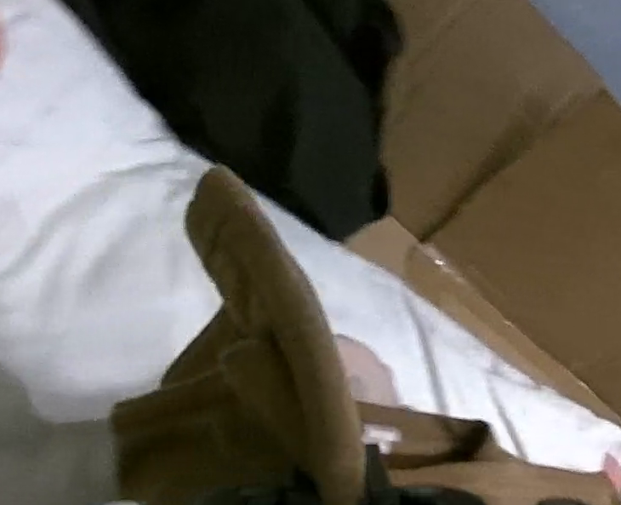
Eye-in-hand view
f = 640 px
1. what depth is the spot at <30, 192> at
[centimetres]
Looks like 28.7 cm.
2. Let me know how far beyond the spot at <335, 400> the spot at <384, 215> sits along the viewing direction. [centimetres]
Close to 40.1 cm.
3. If you stretched a string from the spot at <335, 400> straight to the spot at <409, 86>, how long would it be in centimetres?
I'd say 43.0 cm.
